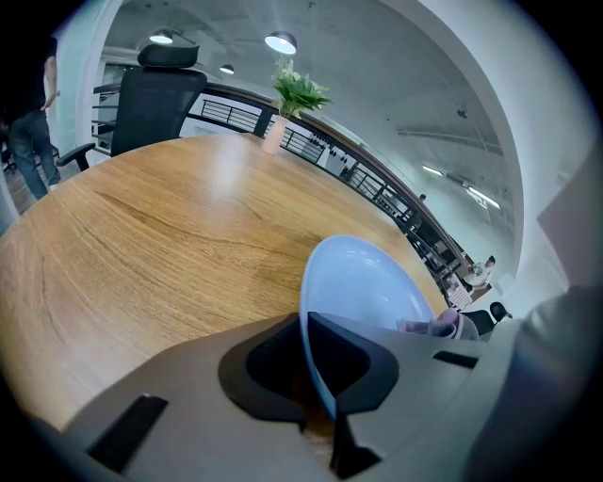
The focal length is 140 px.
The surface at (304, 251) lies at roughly 18.0 cm from the camera.
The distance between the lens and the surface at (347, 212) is 39.1 cm.
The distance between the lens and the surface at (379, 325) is 15.0 cm.
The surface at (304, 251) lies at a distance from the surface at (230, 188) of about 14.5 cm.
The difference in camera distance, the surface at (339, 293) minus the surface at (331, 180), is -47.4 cm.
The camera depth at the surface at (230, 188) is 19.4 cm.
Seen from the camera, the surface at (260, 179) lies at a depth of 26.2 cm.
